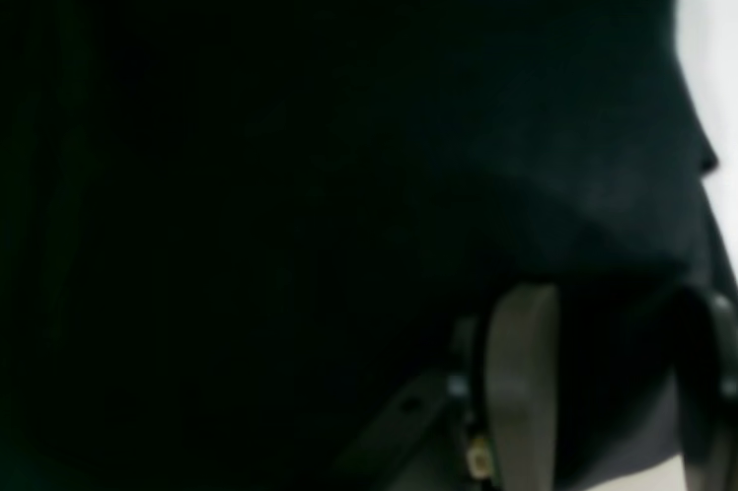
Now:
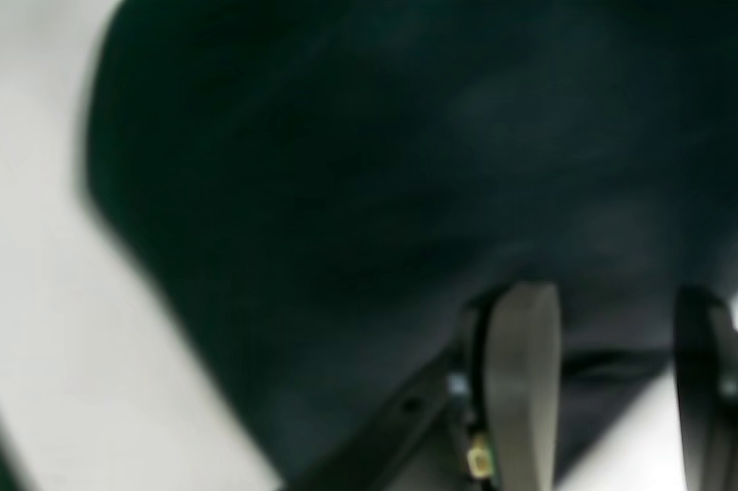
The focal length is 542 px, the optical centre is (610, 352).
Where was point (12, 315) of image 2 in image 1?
out of view
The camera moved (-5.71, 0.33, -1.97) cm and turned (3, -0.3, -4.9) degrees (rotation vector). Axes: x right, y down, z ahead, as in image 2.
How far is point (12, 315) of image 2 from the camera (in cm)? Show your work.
Match in image 1: out of view, so can't triangulate
Depth by eye ≈ 20.1 cm
